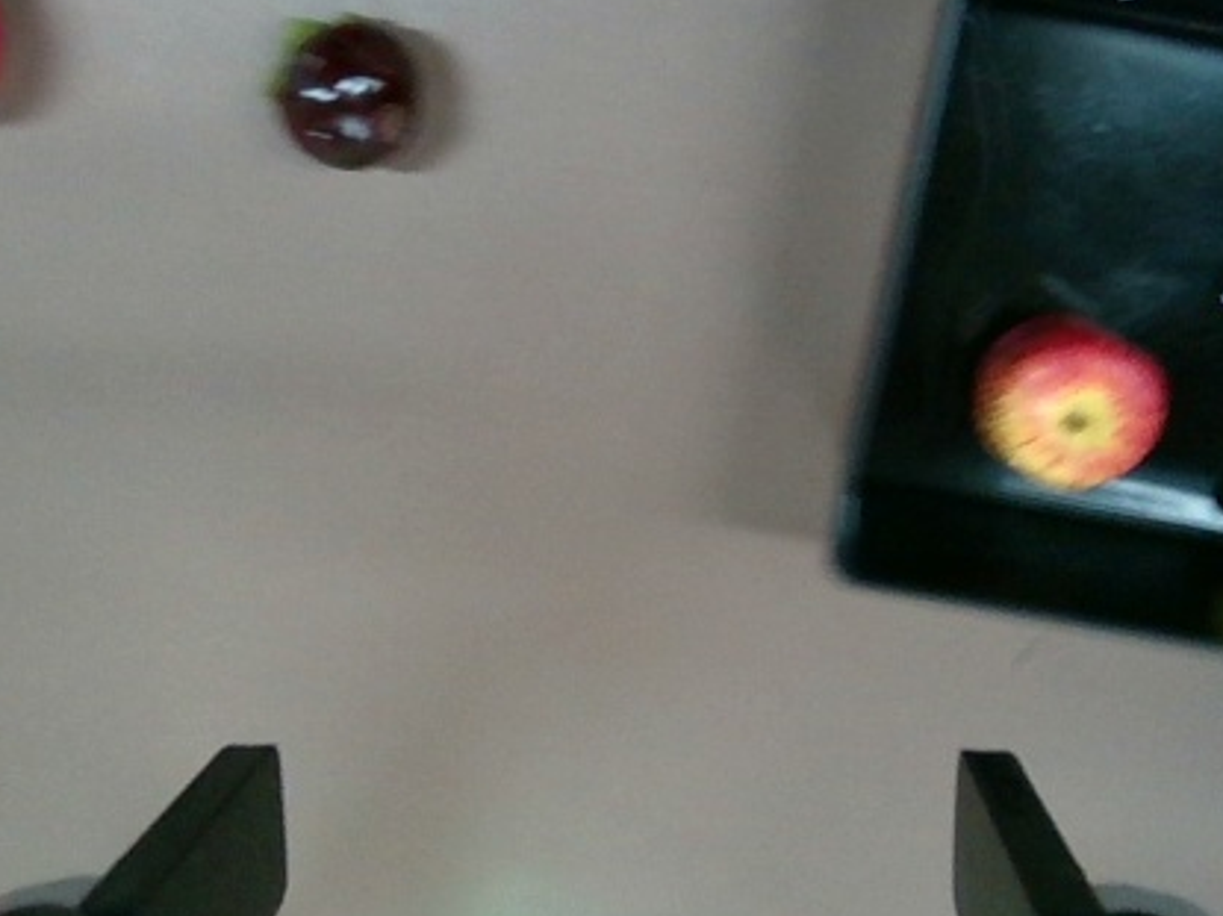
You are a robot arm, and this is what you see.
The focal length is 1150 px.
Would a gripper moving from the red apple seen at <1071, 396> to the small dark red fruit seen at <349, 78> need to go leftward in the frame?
yes
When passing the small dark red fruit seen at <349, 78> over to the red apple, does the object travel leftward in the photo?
no
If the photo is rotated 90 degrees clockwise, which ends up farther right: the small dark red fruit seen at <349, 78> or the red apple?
the small dark red fruit
